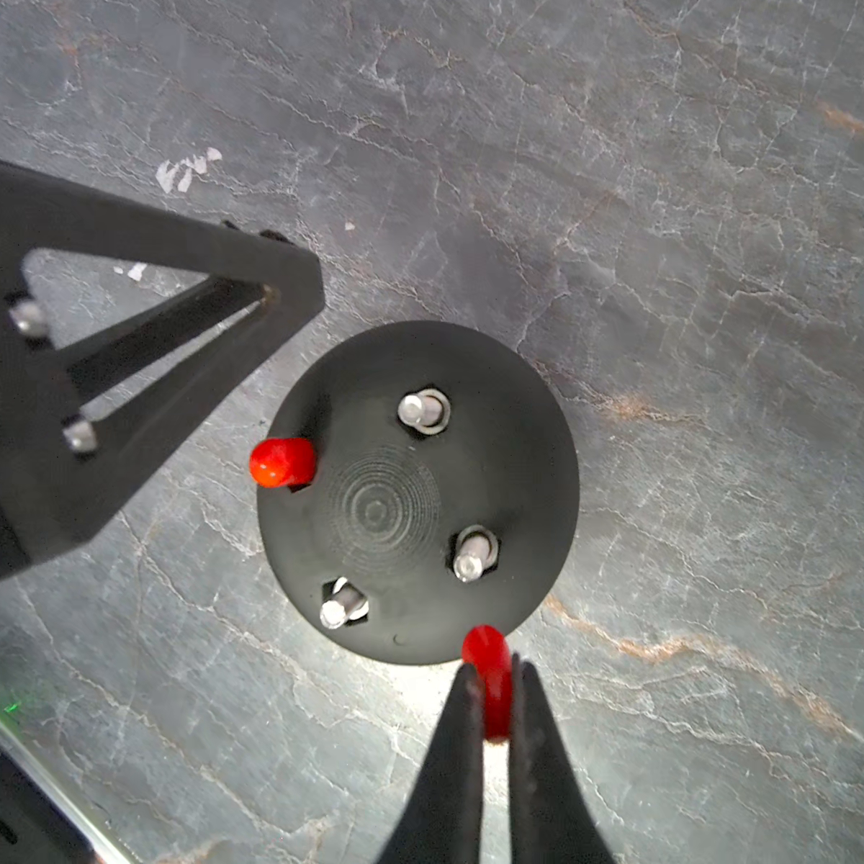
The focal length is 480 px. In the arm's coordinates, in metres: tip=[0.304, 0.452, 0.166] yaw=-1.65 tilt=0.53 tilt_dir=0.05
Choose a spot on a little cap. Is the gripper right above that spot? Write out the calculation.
Little cap: pixel (490, 685)
Going straight down, the gripper lands at: (492, 696)
Gap right in the picture ≈ 0.000 m
Gap up in the picture ≈ 0.004 m
Picture right, in the arm's axes = (cos(yaw), sin(yaw)) = (cos(-1.65), sin(-1.65)) = (-0.079, -0.997)
Picture up, in the arm's axes = (-sin(yaw), cos(yaw)) = (0.997, -0.079)
Move = gap right × picture right + gap up × picture up = 0.000 × (-0.079, -0.997) + 0.004 × (0.997, -0.079) = (0.004, 0.000) m
Goal = tip + move = (0.304, 0.452) + (0.004, 0.000) = (0.308, 0.452) m
Distance to move = √(0.004² + 0.000²) = 0.004 m
Lined up (within 0.02 m)? 0.004 < 0.02, so yes
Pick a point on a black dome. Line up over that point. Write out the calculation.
Black dome: pixel (392, 515)
Going straight down, the gripper lands at: (492, 696)
Gap right in the picture ≈ -0.030 m
Gap up in the picture ≈ 0.028 m
Picture right, in the arm's axes = (cos(yaw), sin(yaw)) = (cos(-1.65), sin(-1.65)) = (-0.079, -0.997)
Picture up, in the arm's axes = (-sin(yaw), cos(yaw)) = (0.997, -0.079)
Move = gap right × picture right + gap up × picture up = -0.030 × (-0.079, -0.997) + 0.028 × (0.997, -0.079) = (0.030, 0.028) m
Goal = tip + move = (0.304, 0.452) + (0.030, 0.028) = (0.334, 0.480) m
Distance to move = √(0.030² + 0.028²) = 0.041 m
Lined up before moving (within 0.02 m)? 0.041 ≥ 0.02, so no
